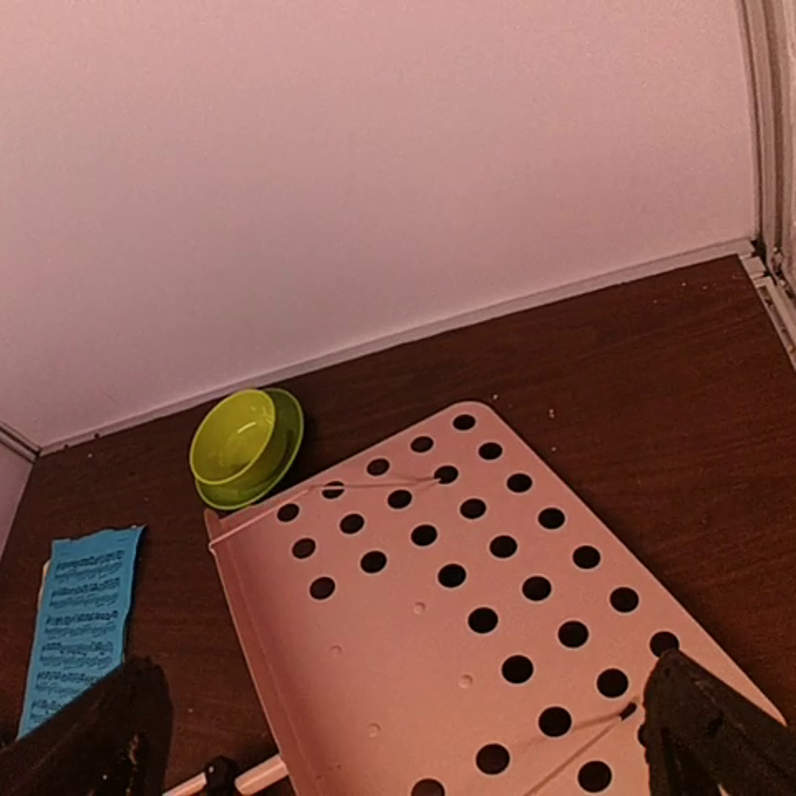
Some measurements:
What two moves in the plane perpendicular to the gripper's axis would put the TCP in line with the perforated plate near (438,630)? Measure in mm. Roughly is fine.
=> right: 26; down: 201
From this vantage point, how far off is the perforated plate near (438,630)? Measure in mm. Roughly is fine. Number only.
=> 355
